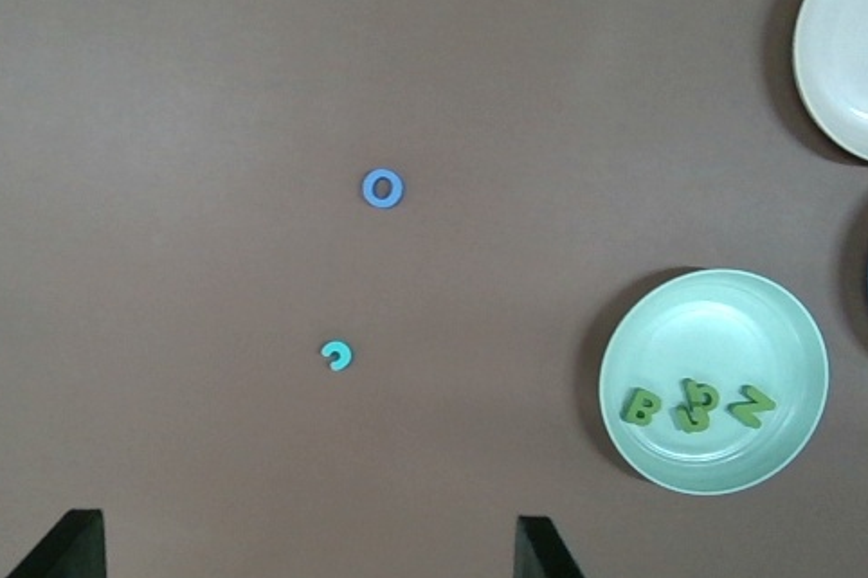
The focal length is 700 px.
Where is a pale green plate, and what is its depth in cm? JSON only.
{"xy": [723, 330], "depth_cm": 60.7}
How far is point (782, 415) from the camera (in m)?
0.607
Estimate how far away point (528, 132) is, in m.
0.594
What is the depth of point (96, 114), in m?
0.588
